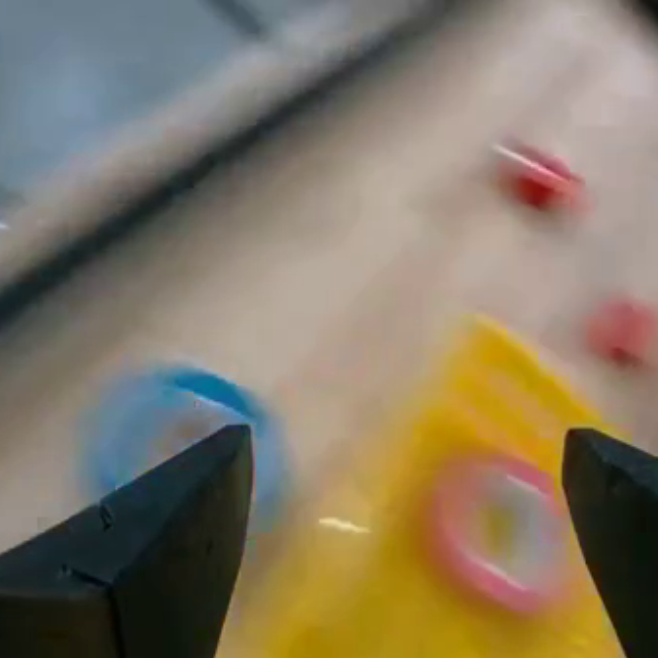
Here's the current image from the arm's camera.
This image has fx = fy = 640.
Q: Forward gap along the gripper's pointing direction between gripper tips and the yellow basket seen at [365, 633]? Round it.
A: 10 cm.
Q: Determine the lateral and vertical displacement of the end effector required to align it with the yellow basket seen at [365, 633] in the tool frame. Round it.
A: Left 1 cm / down 13 cm.
